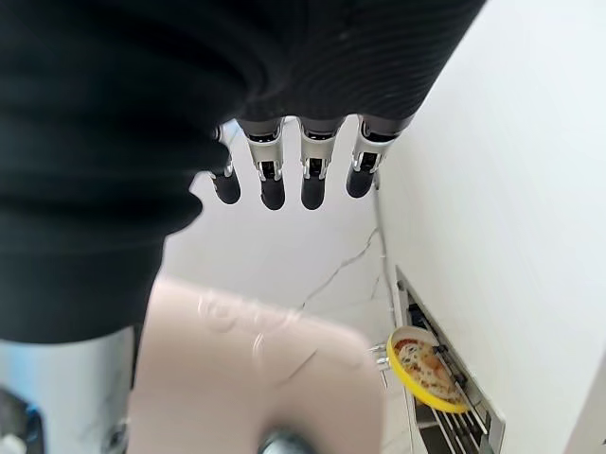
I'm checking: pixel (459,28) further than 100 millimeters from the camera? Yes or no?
no
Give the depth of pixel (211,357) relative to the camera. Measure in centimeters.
13.3 centimeters
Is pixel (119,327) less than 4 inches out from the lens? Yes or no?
yes
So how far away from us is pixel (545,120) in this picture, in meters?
0.241 meters
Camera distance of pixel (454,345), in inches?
22.5 inches
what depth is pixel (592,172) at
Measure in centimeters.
20.8 centimeters
